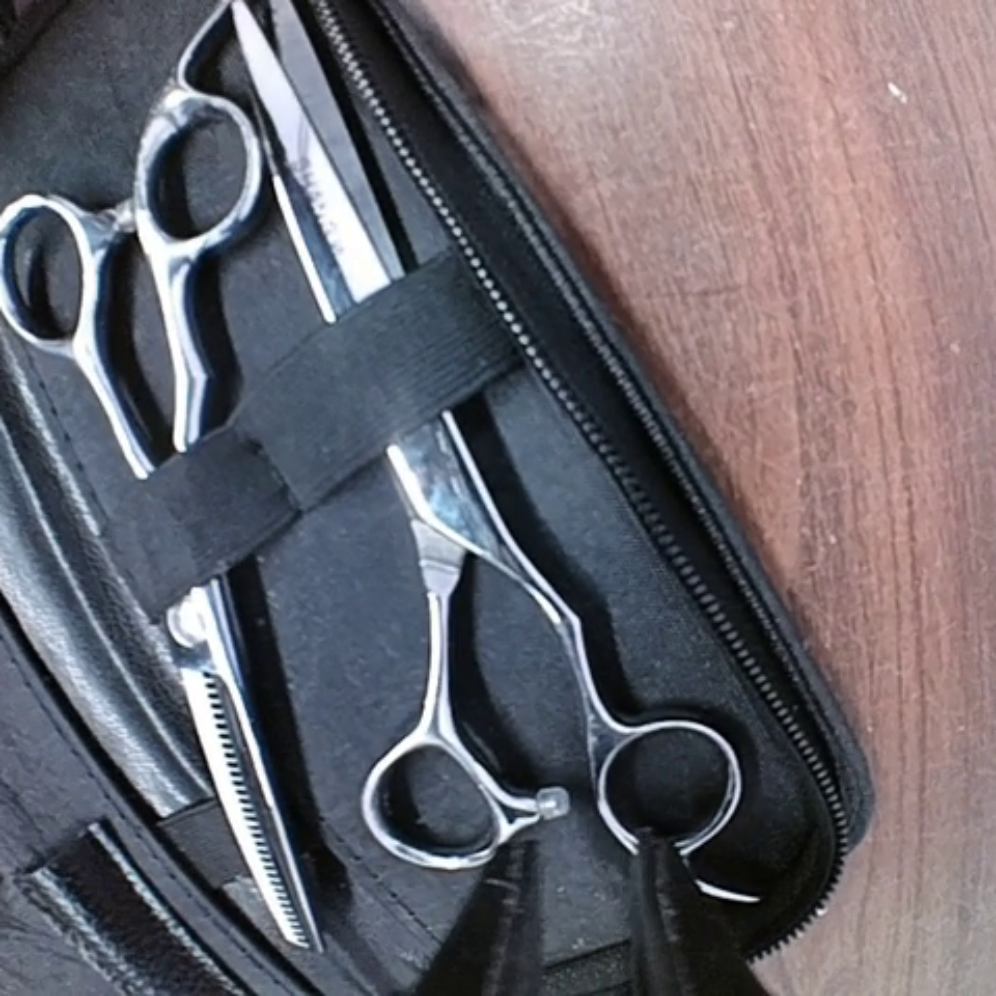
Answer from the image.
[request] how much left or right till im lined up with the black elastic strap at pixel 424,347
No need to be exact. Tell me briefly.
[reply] From here, 22 millimeters to the left.
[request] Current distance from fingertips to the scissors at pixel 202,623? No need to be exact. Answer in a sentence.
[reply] The gap is 69 millimeters.
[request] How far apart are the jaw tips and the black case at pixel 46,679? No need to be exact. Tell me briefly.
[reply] 102 millimeters in a straight line.
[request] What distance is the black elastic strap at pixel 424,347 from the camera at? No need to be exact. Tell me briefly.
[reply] Roughly 90 millimeters from the viewpoint.
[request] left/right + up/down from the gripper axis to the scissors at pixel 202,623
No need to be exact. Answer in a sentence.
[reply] Shift 59 millimeters to the left and 30 millimeters up.
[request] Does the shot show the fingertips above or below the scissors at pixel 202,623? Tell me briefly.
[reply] In the shot, the fingertips are below the scissors at pixel 202,623.
